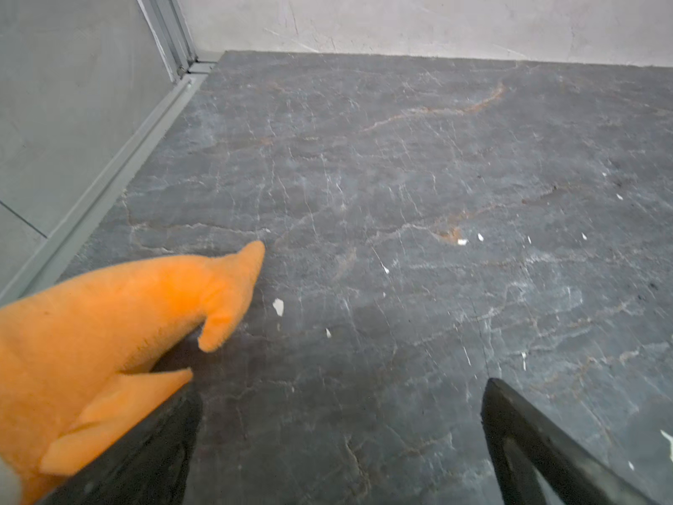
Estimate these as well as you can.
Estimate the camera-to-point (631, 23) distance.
Somewhere near 12.5 inches.
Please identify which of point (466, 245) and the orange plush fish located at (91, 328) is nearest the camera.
The orange plush fish located at (91, 328) is in front.
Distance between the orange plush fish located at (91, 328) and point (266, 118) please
approx 8.8 inches
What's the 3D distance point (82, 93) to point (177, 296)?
Straight line: 10.9 inches.
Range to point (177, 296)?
Roughly 5.3 inches from the viewpoint.
